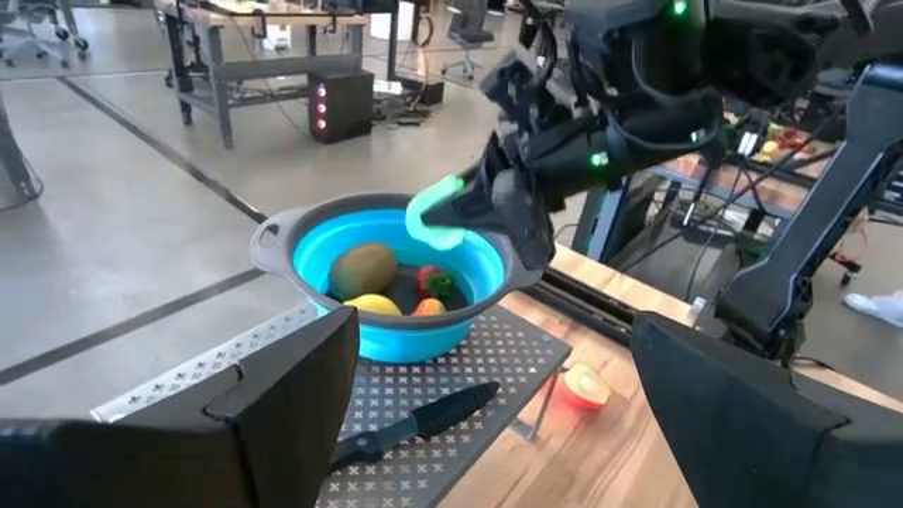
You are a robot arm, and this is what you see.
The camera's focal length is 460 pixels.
Operator: Need the left-right offset of the brown kiwi near 364,264 wrt the fingertips.
Options: 4 inches right | 4 inches left
Robot: 4 inches left
Operator: What is the forward (approach-axis) distance from the jaw tips to the brown kiwi near 364,264?
Options: 91 inches | 46 inches | 12 inches | 23 inches
Robot: 12 inches
